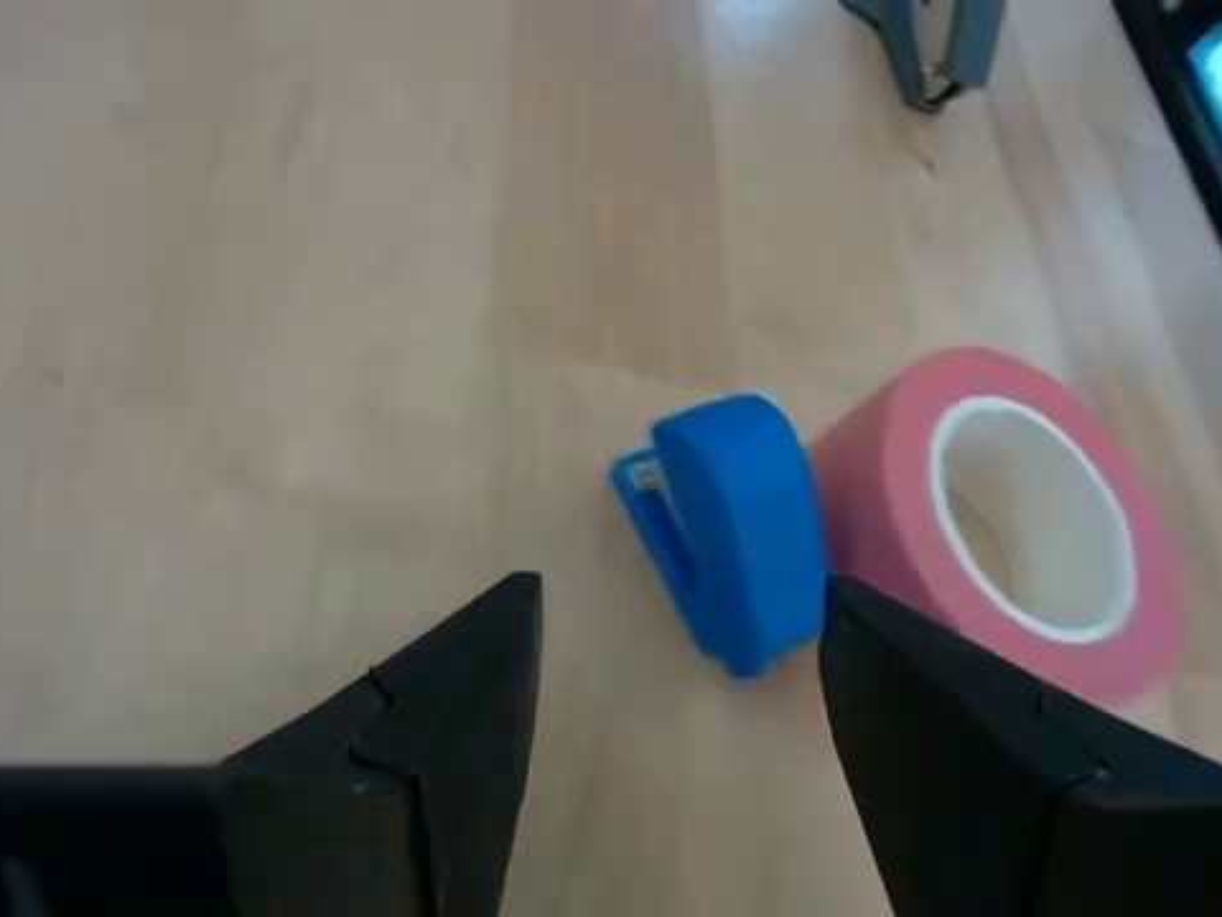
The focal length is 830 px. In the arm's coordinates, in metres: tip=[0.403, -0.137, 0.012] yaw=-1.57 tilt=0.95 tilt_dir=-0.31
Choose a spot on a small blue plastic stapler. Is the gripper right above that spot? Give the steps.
Small blue plastic stapler: pixel (734, 531)
Going straight down, the gripper lands at: (630, 643)
Error right in the image ~ 0.004 m
Error up in the image ~ 0.009 m
Image right, in the arm's axes = (cos(yaw), sin(yaw)) = (cos(-1.57), sin(-1.57)) = (0.001, -1.000)
Image up, in the arm's axes = (-sin(yaw), cos(yaw)) = (1.000, 0.001)
Move = error right * image right + error up * image up = 0.004 * (0.001, -1.000) + 0.009 * (1.000, 0.001) = (0.009, -0.004) m
New position = tip + move = (0.403, -0.137) + (0.009, -0.004) = (0.412, -0.141) m
Length of the move = sqrt(0.009**2 + (-0.004)**2) = 0.010 m
Lined up (within 0.02 m)? 0.010 < 0.02, so yes
